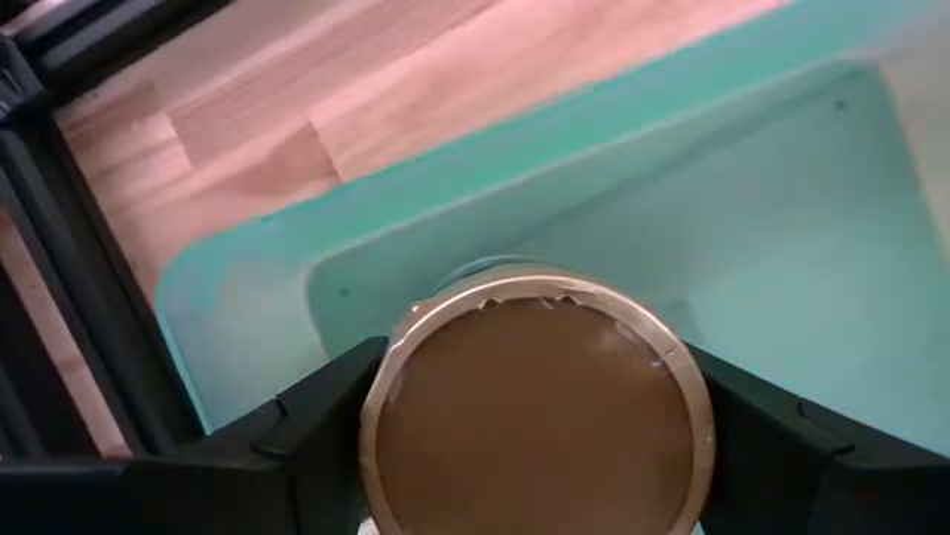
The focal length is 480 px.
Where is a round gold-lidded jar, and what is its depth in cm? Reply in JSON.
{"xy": [536, 409], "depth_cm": 7.7}
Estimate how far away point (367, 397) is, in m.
0.077
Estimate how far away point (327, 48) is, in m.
0.190
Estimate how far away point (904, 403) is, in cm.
17.6
